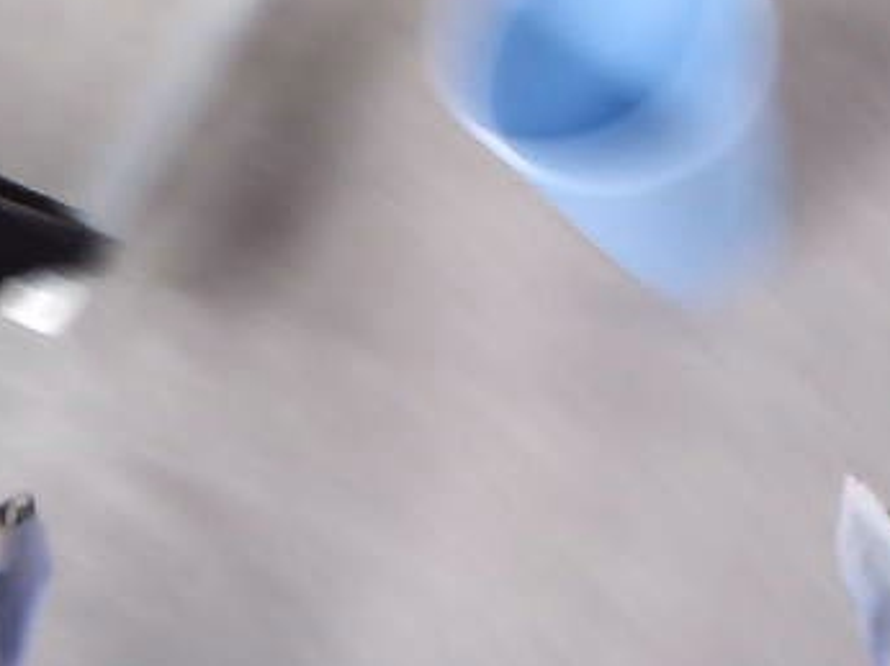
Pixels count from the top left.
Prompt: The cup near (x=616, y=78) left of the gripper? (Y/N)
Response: N

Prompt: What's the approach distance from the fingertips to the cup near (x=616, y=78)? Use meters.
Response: 0.269 m

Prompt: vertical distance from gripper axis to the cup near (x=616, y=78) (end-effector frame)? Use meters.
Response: 0.004 m up

